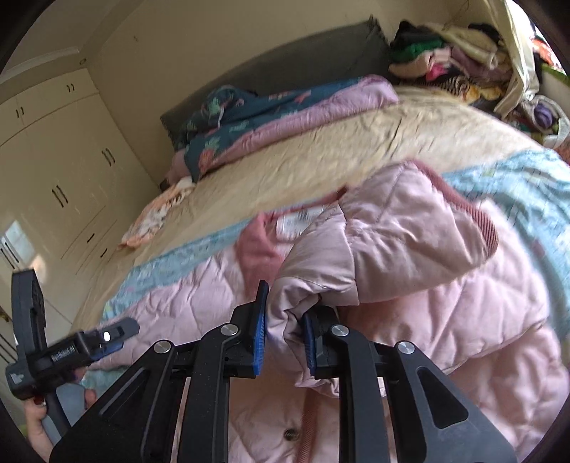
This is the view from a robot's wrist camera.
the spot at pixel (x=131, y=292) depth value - 52.2 cm
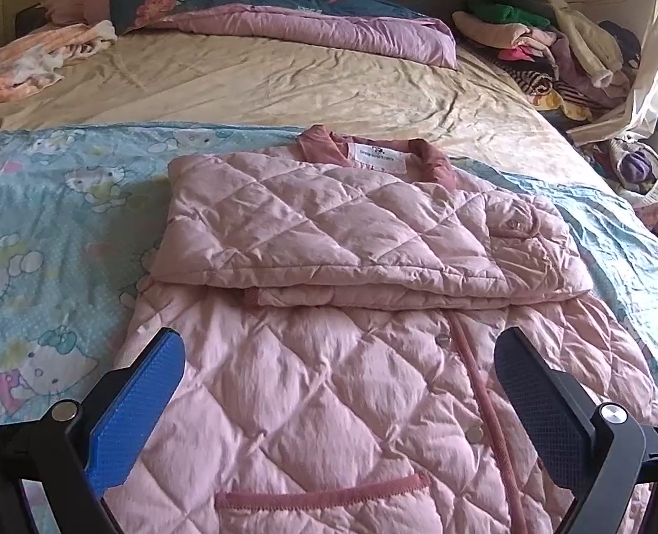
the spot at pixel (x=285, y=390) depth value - 27.1 cm
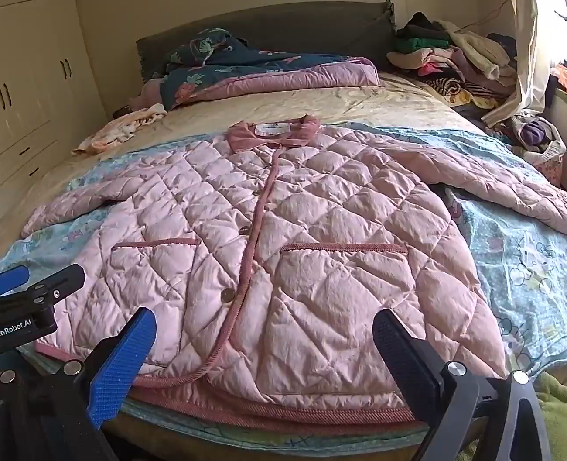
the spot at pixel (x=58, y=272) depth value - 13.4 cm
